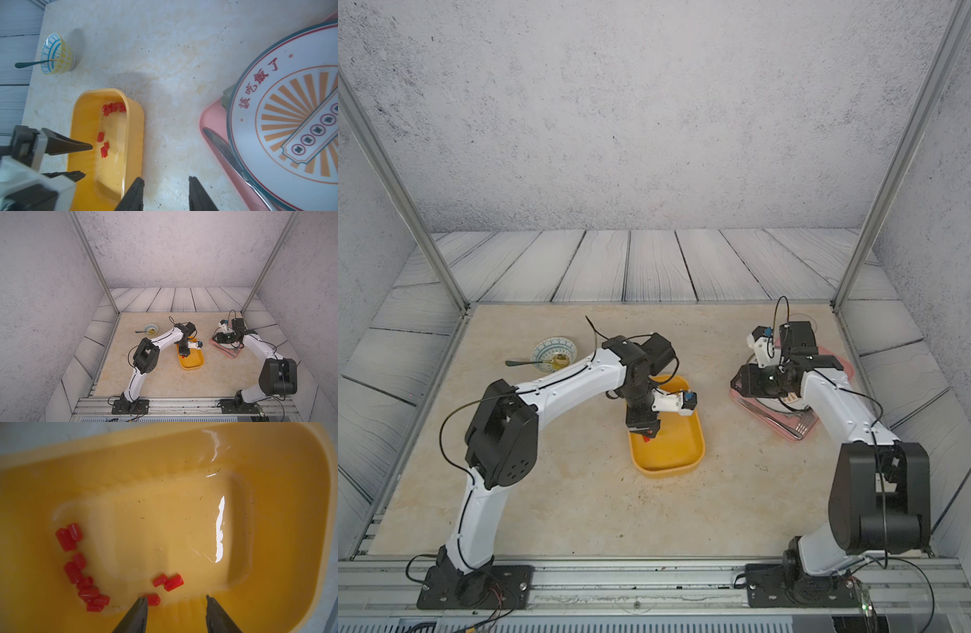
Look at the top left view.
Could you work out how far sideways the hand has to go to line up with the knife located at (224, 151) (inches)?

Looks like 3.5 in to the right.

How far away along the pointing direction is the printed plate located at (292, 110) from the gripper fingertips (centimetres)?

Close to 7.3 cm.

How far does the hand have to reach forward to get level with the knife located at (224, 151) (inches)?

Something like 3.1 in.

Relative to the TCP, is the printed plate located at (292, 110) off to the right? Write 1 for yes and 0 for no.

1

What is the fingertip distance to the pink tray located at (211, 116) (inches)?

My estimate: 5.3 in.

